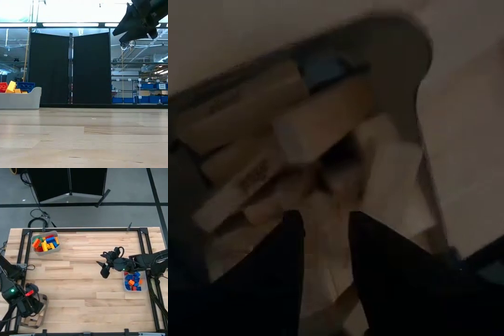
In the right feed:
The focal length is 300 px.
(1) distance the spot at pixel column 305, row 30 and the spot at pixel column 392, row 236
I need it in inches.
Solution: 5.9
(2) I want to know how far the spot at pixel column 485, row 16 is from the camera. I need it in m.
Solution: 0.209
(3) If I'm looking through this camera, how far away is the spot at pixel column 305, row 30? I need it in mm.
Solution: 185
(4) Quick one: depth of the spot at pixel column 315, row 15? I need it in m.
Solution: 0.184
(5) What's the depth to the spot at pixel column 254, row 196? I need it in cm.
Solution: 15.9
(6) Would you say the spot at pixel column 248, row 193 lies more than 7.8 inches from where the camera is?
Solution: No
